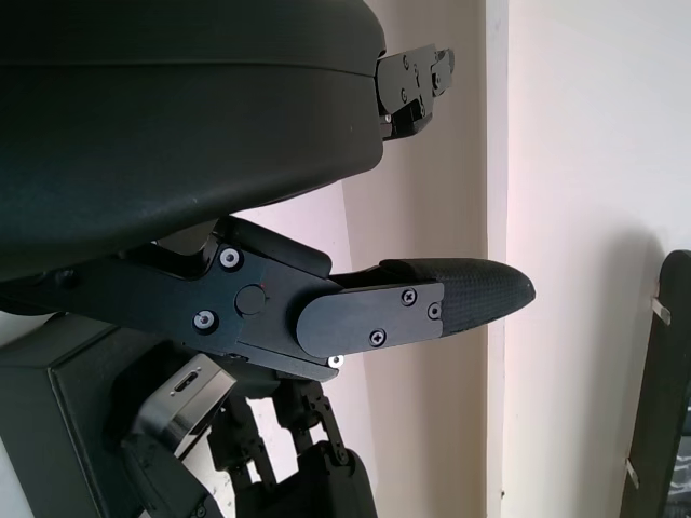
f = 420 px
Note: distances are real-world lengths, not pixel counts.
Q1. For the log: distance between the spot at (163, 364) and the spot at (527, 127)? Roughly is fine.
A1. Approx. 441 mm.

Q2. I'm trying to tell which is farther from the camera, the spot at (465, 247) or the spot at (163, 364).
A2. The spot at (465, 247).

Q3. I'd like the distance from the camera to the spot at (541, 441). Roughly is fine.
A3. Approx. 608 mm.

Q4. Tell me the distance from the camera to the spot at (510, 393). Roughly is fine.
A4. Approx. 583 mm.

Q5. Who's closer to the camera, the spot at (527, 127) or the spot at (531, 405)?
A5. The spot at (527, 127).

